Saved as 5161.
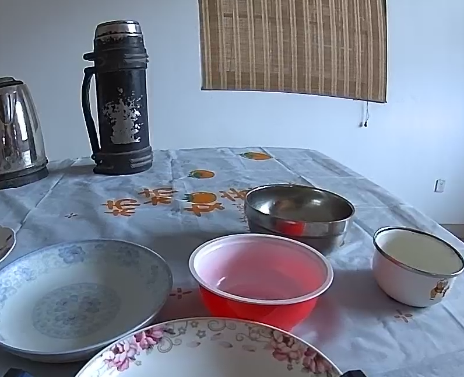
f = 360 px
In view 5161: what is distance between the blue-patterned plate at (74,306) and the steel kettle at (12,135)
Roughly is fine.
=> 559 mm
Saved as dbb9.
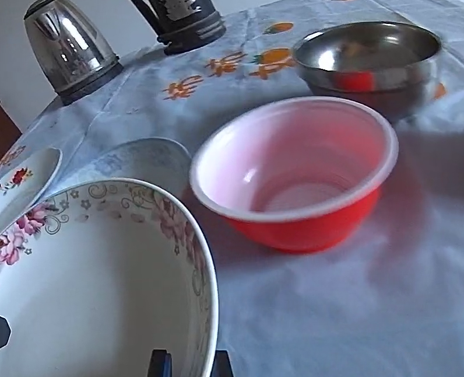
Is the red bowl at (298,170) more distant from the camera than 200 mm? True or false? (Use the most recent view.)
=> true
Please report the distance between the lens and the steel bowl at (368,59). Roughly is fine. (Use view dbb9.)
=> 300 mm
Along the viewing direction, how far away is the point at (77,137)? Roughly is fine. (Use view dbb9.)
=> 510 mm
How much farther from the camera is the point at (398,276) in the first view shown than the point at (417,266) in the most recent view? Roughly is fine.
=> 137 mm
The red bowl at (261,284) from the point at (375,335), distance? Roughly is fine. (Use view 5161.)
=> 119 mm
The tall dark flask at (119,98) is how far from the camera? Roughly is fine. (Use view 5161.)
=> 695 mm
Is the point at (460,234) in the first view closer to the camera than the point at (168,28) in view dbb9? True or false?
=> false
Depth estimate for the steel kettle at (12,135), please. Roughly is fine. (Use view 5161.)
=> 673 mm
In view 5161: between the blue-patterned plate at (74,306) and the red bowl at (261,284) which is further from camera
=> the red bowl
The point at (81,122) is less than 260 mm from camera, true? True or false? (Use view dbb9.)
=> false
